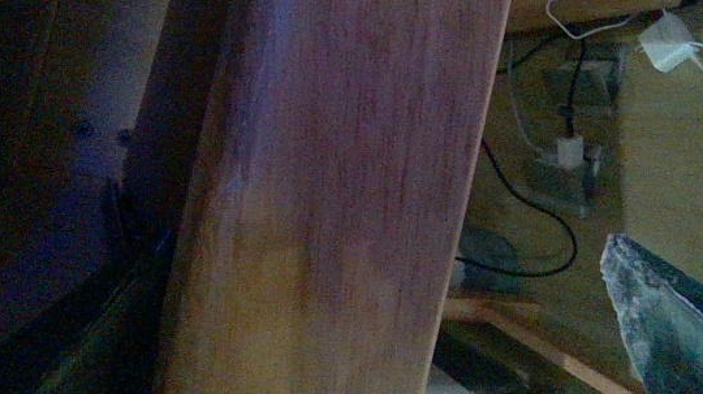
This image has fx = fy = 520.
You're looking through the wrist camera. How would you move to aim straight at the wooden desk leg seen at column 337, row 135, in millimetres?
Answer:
left: 11, then up: 33
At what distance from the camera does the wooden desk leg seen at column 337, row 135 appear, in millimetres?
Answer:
75
